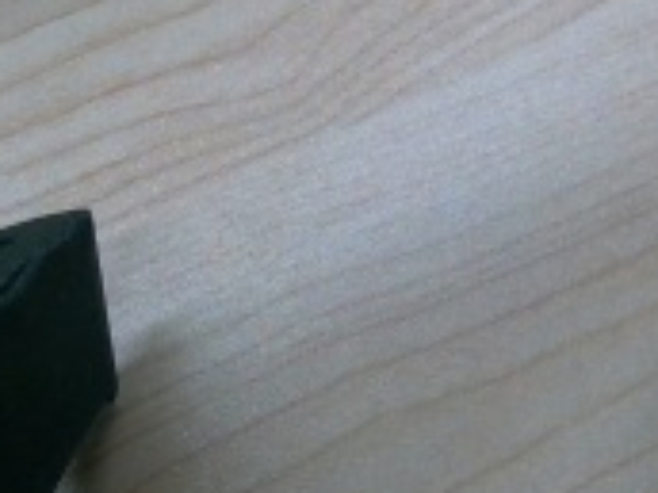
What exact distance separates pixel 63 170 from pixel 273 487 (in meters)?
0.05

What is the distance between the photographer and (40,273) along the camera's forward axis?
0.266ft

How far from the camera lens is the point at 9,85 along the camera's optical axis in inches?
5.05

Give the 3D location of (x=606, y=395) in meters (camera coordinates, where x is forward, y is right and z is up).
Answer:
(0.103, 0.036, -0.019)

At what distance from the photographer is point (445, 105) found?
12.2 cm

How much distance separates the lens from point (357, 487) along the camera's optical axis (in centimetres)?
10.1

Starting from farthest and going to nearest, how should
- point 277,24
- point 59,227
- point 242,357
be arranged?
point 277,24 > point 242,357 > point 59,227

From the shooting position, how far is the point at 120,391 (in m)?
0.11

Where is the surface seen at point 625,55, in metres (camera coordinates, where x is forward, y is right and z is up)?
(0.123, 0.045, 0.029)

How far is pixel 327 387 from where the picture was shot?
0.349 ft

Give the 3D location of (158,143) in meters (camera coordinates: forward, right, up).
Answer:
(0.123, -0.024, 0.015)

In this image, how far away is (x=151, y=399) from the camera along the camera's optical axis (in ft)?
0.35

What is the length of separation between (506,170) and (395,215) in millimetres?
17

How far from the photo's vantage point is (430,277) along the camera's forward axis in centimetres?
11.1

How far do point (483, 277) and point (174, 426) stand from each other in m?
0.04

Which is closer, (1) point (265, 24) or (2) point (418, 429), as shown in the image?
(2) point (418, 429)

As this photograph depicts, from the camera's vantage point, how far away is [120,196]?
12.0 cm

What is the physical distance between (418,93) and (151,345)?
0.172ft

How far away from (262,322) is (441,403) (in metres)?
0.03

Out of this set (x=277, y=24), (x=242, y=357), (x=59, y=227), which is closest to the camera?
(x=59, y=227)

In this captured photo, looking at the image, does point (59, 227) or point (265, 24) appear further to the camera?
point (265, 24)

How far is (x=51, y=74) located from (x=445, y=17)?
0.196 ft
